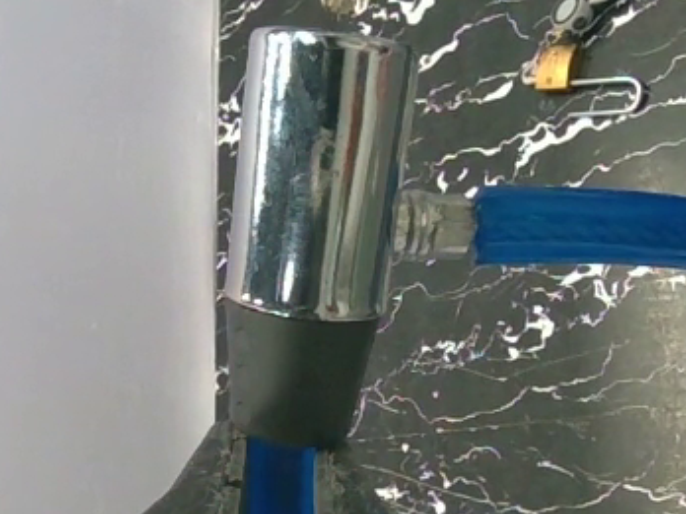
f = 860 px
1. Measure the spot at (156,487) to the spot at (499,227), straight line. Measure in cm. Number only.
73.2
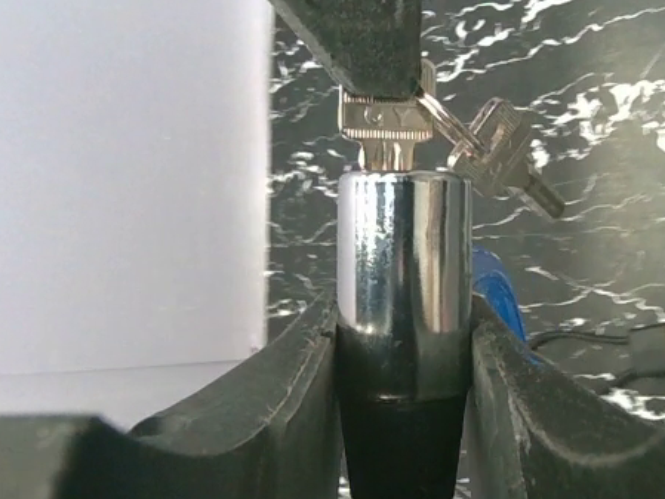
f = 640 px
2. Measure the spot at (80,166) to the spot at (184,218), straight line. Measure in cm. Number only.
12.3
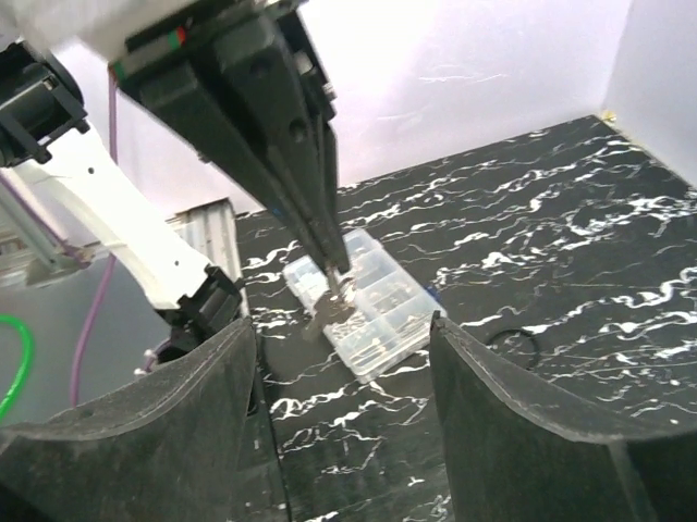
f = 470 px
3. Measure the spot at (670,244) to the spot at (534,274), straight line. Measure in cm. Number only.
20.0
